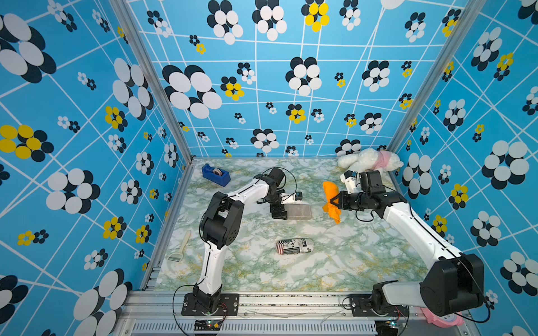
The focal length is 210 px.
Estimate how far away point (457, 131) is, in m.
0.791
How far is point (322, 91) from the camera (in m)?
0.961
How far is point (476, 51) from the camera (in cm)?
71.1
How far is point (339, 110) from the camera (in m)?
1.030
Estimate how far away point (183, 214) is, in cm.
99.6
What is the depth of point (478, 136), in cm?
70.8
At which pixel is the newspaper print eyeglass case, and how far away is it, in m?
(288, 246), 0.861 m
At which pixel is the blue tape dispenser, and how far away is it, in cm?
(222, 178), 106.1 cm
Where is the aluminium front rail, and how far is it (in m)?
(141, 313), 0.745 m
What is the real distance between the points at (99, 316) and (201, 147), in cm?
84.3
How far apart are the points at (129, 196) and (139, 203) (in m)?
0.070
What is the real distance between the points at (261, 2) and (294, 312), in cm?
110.0
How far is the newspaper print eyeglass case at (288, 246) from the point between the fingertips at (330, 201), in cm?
25.8
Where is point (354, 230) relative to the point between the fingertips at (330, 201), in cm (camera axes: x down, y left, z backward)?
14.7, -13.5, -10.3
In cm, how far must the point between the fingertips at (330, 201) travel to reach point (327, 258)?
24.2
